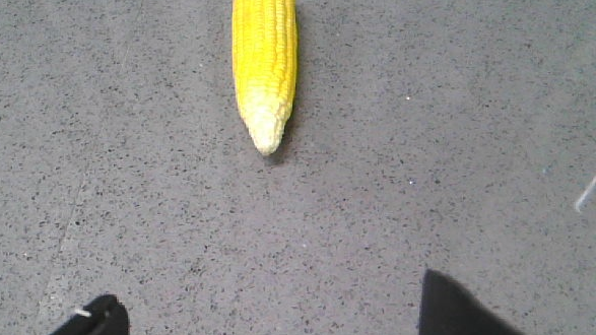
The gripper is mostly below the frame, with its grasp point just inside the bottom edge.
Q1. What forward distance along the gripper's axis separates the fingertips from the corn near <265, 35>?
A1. 27.5 centimeters

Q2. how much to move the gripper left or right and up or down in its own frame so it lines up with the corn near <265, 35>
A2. left: 0.7 centimeters, then up: 4.9 centimeters

